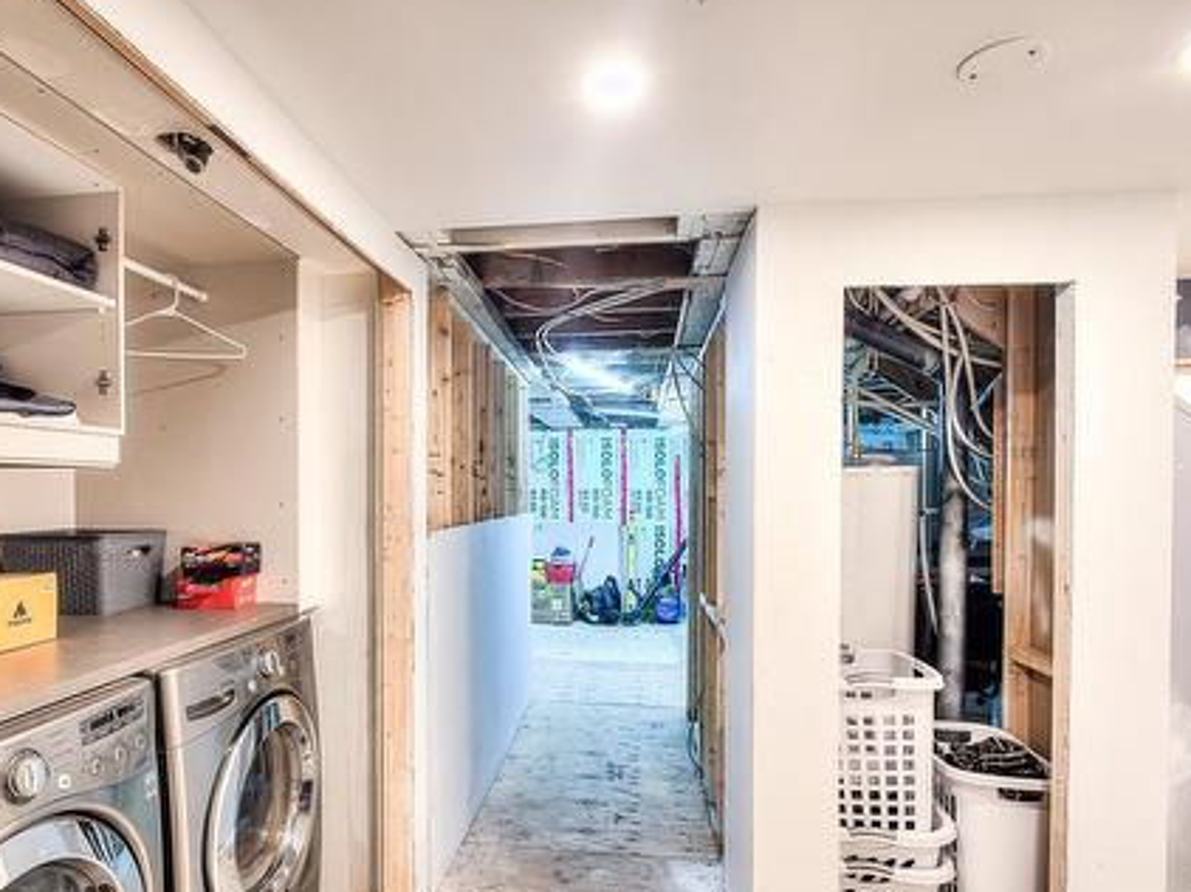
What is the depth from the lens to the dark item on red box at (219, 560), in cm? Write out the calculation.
Edge pixels: (177, 566), (261, 559)
Physical span across the view ≈ 24.6 cm
Apparent span = sqrt((261 - 177)^2 + (566 - 559)^2) = 84 px
Focal length ≈ 720 px
Depth = focal length * physical span / apparent span = 720 * 24.6 / 84 = 210.9 cm
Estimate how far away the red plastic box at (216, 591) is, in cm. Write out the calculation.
Edge pixels: (175, 597), (257, 591)
Physical span across the view ≈ 23.7 cm
Apparent span = sqrt((257 - 175)^2 + (597 - 591)^2) = 82 px
Depth = focal length * physical span / apparent span = 720 * 23.7 / 82 = 208.1 cm
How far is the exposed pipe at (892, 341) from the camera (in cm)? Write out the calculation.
Edge pixels: (844, 319), (940, 363)
Physical span across the view ≈ 37.4 cm
Apparent span = sqrt((940 - 844)^2 + (363 - 319)^2) = 106 px
Depth = focal length * physical span / apparent span = 720 * 37.4 / 106 = 254.0 cm
